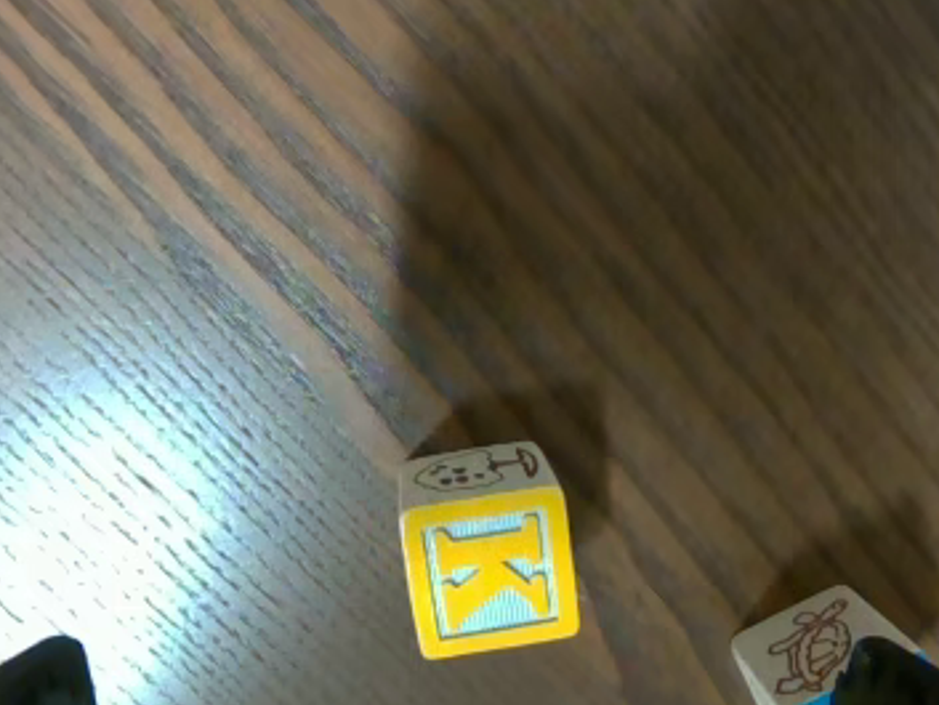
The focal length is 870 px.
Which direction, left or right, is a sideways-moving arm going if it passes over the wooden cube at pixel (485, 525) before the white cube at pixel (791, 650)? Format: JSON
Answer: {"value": "right"}
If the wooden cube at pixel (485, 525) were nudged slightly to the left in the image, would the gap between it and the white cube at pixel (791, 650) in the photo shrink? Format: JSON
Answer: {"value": "no"}
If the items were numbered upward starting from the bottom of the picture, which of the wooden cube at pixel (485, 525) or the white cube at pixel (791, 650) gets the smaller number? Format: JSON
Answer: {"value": "the white cube"}
